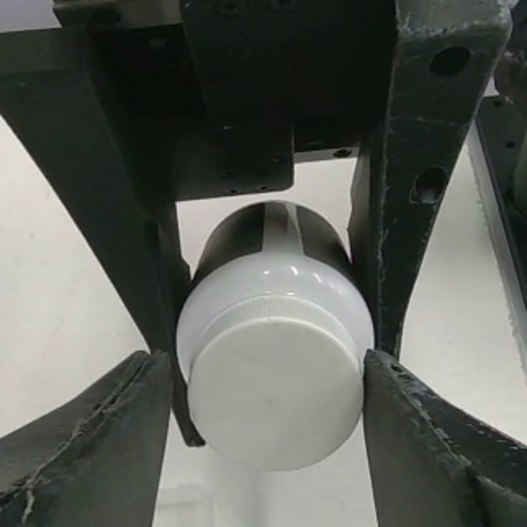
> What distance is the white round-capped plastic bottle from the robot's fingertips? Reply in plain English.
Something like 17 millimeters.
